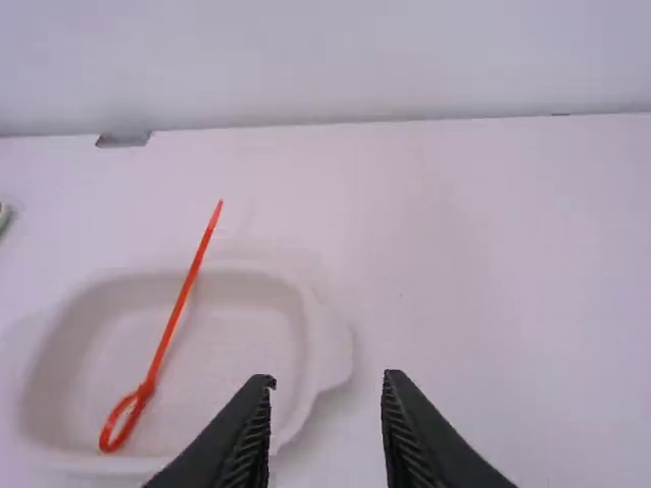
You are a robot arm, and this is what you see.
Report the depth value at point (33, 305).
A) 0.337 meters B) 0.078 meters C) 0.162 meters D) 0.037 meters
A
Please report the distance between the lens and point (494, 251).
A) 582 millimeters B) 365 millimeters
B
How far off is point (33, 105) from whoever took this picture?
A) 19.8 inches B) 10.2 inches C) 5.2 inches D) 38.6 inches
A
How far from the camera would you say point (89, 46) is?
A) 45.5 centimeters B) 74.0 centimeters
A
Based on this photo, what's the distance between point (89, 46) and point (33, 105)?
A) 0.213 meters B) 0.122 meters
B
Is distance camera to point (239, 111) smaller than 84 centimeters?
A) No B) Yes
B
